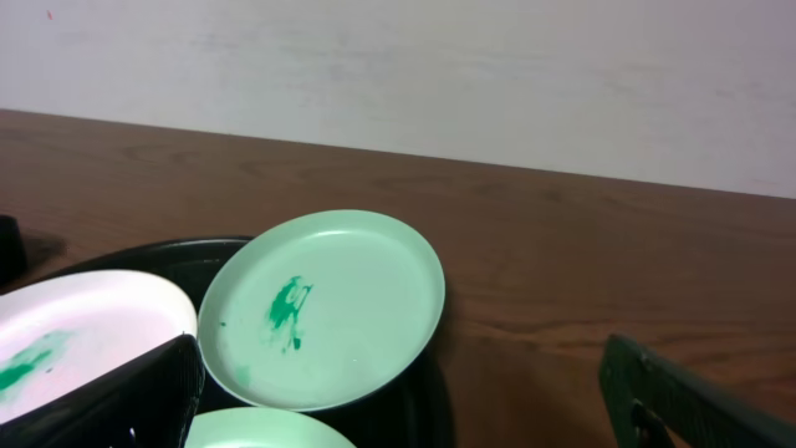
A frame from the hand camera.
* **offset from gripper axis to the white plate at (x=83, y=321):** left: 244 millimetres / down: 129 millimetres
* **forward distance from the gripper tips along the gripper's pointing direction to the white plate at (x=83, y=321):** 178 millimetres
